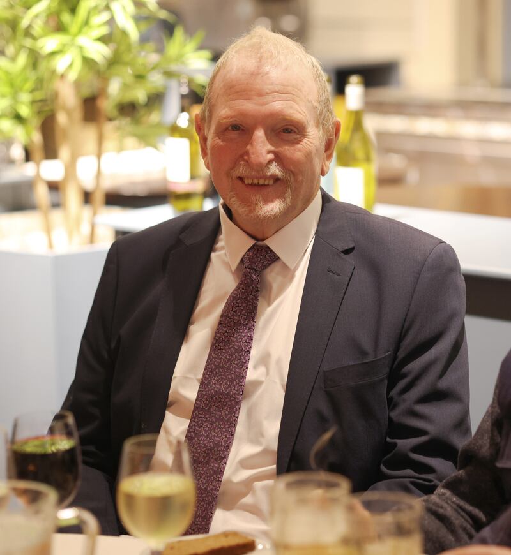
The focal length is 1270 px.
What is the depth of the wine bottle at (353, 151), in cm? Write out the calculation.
Edge pixels: (356, 74), (356, 205)
Actual size ≈ 23.0 cm
Size in the image = 205 − 74 = 131 px
Depth = focal length × actual size ÷ size in the image = 1270 × 23.0 ÷ 131 = 223.0 cm
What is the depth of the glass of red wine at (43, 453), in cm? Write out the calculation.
Edge pixels: (61, 410), (60, 508)
Actual size ≈ 8.9 cm
Size in the image = √((61 − 60)² + (508 − 410)²) = 98 px
Depth = focal length × actual size ÷ size in the image = 1270 × 8.9 ÷ 98 = 115.3 cm
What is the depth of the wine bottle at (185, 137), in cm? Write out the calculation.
Edge pixels: (170, 80), (190, 211)
Actual size ≈ 24.8 cm
Size in the image = √((190 − 170)² + (211 − 80)²) = 133 px
Depth = focal length × actual size ÷ size in the image = 1270 × 24.8 ÷ 133 = 236.8 cm
